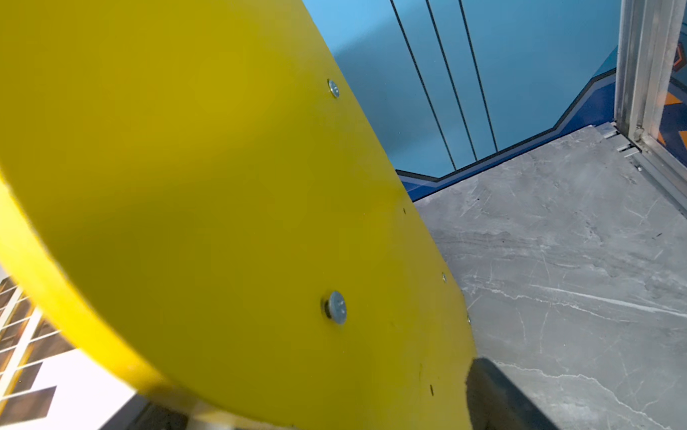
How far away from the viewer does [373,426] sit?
134 mm

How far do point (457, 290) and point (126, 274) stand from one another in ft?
1.522

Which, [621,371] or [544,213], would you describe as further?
[544,213]

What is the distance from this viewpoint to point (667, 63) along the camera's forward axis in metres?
0.439

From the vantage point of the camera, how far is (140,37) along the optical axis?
2.96 inches

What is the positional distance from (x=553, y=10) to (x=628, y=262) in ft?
1.013

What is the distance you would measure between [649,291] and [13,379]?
578mm

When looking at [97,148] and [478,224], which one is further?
[478,224]

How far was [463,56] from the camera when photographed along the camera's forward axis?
45.0cm

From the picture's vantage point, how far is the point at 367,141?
0.245m

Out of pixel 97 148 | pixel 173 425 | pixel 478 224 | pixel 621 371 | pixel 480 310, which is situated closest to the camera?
pixel 97 148

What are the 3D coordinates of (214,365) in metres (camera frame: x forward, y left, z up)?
(0.074, 0.028, -0.030)

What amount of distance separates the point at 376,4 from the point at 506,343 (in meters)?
0.429

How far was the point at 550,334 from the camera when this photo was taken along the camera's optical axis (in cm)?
44.4

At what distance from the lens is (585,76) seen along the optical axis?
49.6cm

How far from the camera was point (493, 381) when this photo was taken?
3.43 inches

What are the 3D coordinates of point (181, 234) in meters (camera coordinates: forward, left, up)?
(0.073, 0.036, -0.004)

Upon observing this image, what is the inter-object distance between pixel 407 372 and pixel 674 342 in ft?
1.254

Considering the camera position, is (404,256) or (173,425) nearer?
(173,425)

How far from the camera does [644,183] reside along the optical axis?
47.5 centimetres

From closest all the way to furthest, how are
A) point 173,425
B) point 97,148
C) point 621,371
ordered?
point 97,148, point 173,425, point 621,371

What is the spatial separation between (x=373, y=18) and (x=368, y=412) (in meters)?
0.397

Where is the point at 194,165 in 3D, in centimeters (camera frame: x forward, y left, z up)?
(8.2, 3.7, 1.2)
